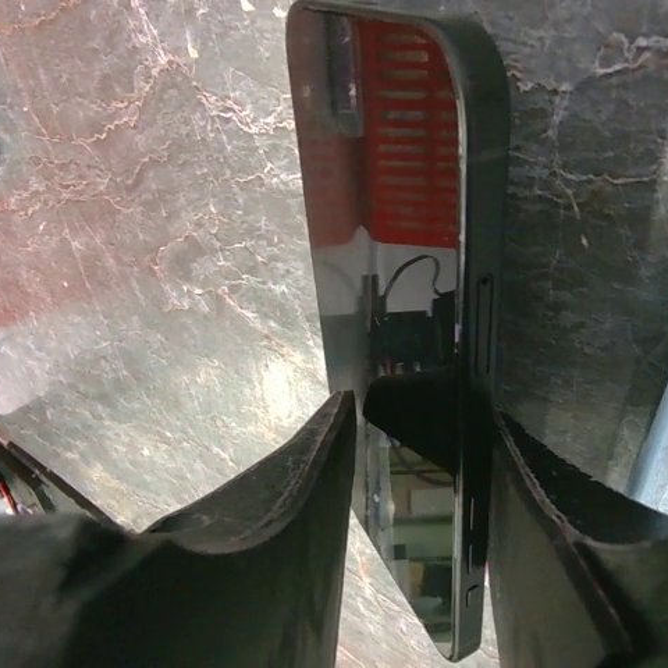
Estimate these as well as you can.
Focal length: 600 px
Q1. How far from the camera would you say the phone seen at (x=398, y=80) is in m? Return JSON.
A1. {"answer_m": 0.105}

Q2. How far do I shift left or right to line up with the phone seen at (x=398, y=80) in m? Return JSON. Count right as positive.
A2. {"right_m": -0.002}

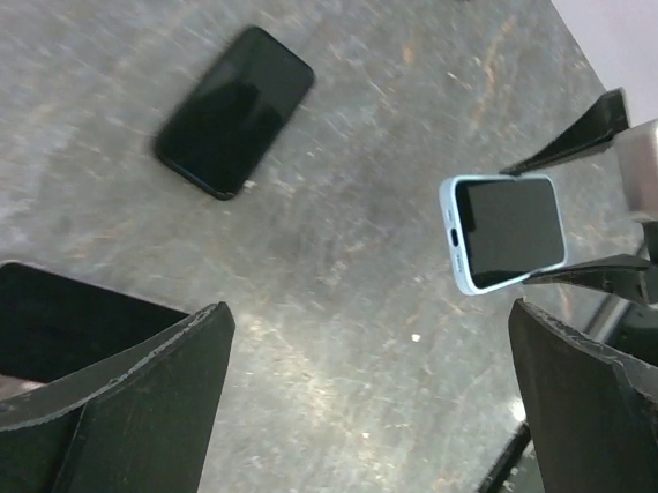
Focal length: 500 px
Q3. How far from the camera would you say the black phone seen at (x=50, y=323) is in m? Return JSON.
A3. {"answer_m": 0.326}

Q4. How far do I shift left or right to line up with the black phone seen at (x=50, y=323) in m? Return JSON. Count right as positive.
A4. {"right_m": -0.213}

